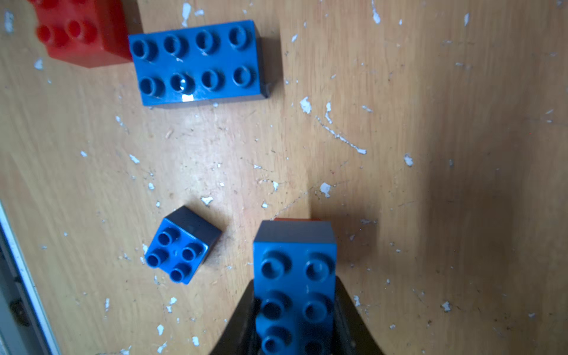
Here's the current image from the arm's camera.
3D dist the oblong blue brick at (295, 288) to the small red brick at (80, 33):
5.8 inches.
the small red brick at (80, 33) range from camera:
3.8 inches.
the small blue brick at (181, 245) width (real):
1.2 inches.
the long blue brick at (197, 63) camera range:
3.8 inches.
sensor-to-oblong blue brick at (295, 288) distance:
3.0 inches.
